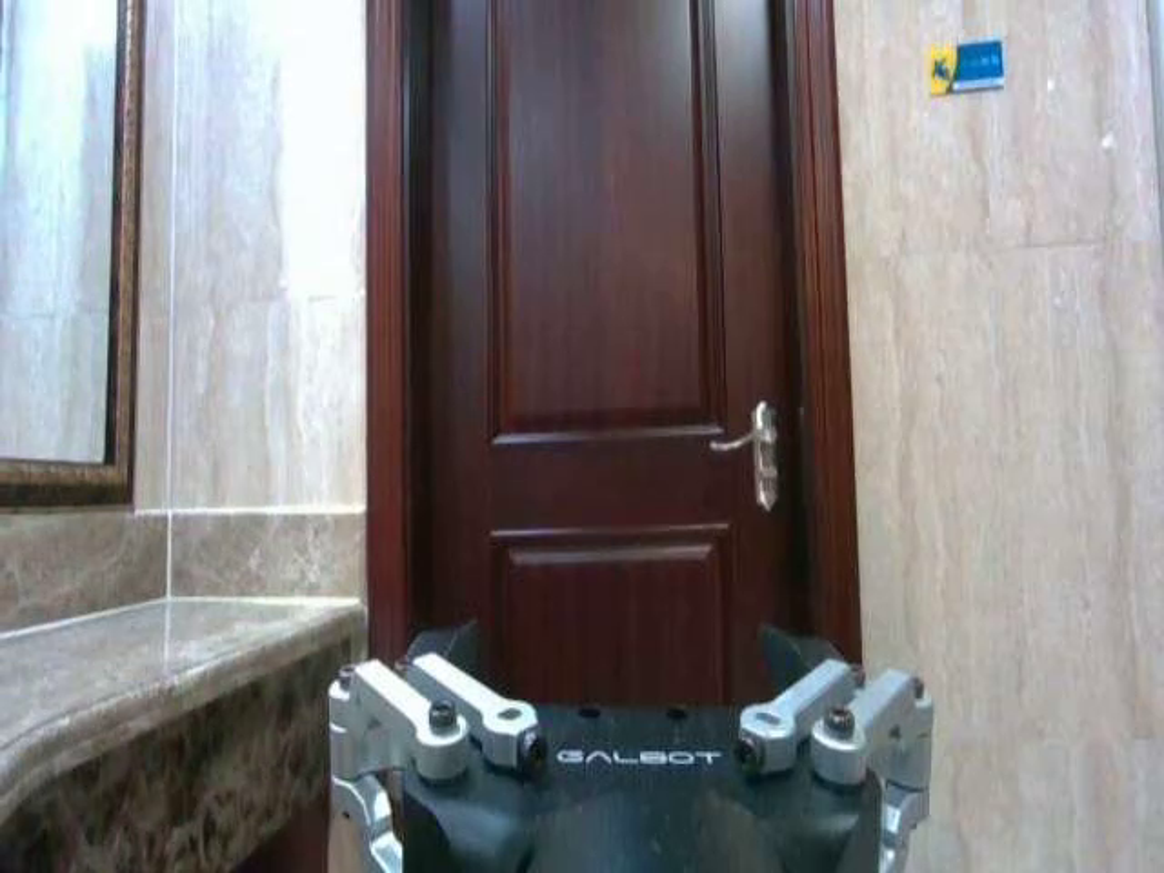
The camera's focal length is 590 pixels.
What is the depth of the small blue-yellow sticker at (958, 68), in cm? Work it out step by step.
Real size ≈ 12.2 cm
Opposite edges: (929, 71), (1003, 65)
Size in pixels = √((1003 − 929)² + (71 − 65)²) = 74 px
Depth = focal length × real size / size in pixels = 590 × 12.2 / 74 = 97.3 cm
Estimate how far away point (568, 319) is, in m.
1.121
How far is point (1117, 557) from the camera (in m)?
0.929
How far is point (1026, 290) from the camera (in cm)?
96.5
